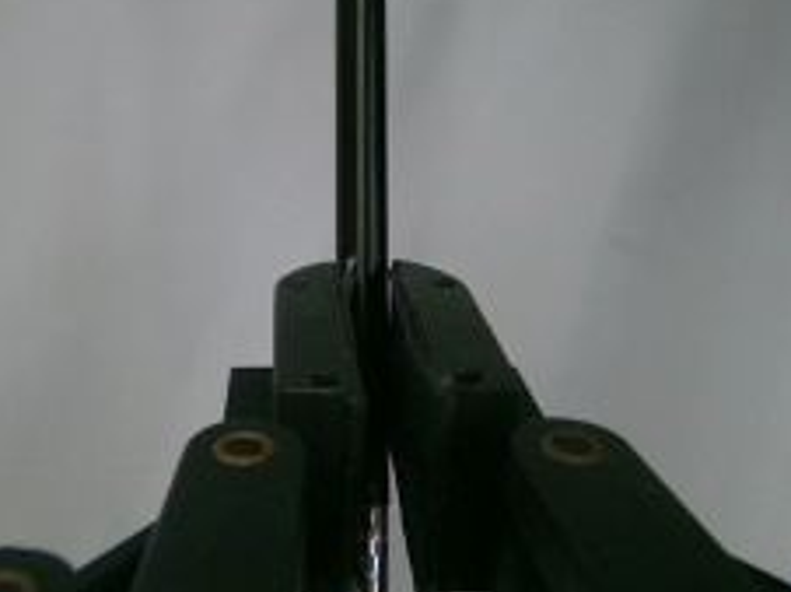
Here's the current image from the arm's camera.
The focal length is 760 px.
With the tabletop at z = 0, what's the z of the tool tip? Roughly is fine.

6 centimetres

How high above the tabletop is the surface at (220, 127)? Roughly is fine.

0 centimetres

